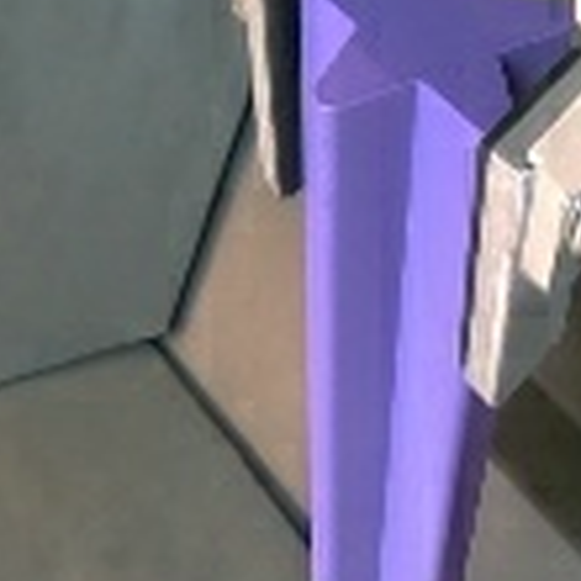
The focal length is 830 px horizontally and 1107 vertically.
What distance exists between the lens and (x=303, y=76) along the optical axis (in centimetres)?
14.6

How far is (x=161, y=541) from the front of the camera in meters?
0.517

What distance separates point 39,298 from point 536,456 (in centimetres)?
34.1

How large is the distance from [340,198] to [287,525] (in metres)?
0.397

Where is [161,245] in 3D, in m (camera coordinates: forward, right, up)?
(0.555, -0.083, 0.021)

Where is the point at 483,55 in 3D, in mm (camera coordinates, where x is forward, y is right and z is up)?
(129, 30, 27)

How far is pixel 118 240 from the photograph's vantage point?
0.554m

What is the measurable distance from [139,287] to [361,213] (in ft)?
1.457

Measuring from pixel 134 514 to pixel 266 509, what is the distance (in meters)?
0.085

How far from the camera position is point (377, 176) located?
13.1 cm

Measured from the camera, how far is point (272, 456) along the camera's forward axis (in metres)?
0.528

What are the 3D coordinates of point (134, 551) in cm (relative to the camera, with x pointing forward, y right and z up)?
(51.6, -9.7, -12.3)

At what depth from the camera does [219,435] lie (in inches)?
21.47

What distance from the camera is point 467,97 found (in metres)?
0.123

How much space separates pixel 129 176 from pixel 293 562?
210 millimetres

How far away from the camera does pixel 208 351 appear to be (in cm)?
56.0

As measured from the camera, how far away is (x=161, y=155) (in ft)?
1.758
